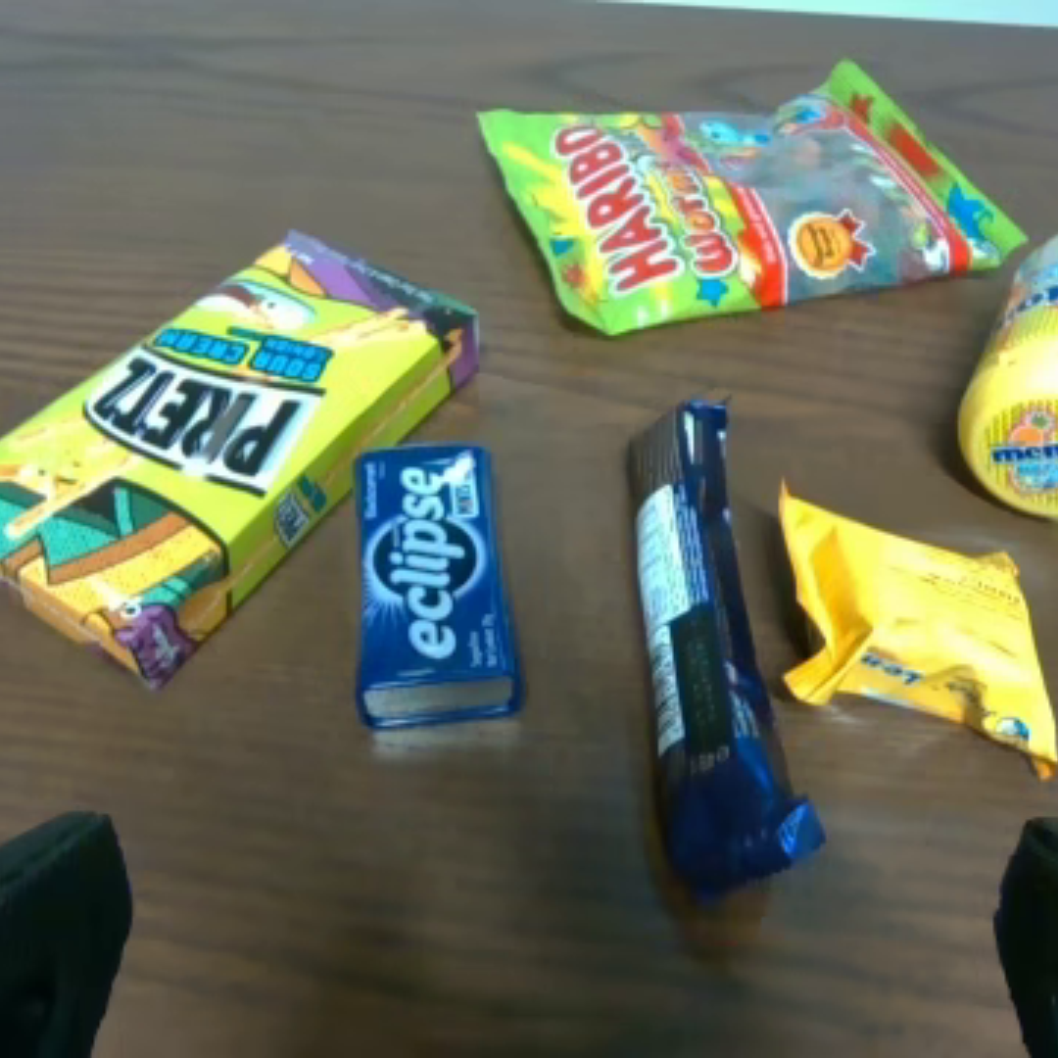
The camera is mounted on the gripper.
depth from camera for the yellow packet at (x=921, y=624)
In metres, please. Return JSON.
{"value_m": 0.222}
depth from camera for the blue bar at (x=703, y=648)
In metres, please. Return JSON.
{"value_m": 0.227}
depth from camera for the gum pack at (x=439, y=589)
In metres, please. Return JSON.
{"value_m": 0.240}
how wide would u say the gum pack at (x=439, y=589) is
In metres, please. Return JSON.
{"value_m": 0.035}
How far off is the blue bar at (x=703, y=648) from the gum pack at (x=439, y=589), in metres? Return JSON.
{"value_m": 0.067}
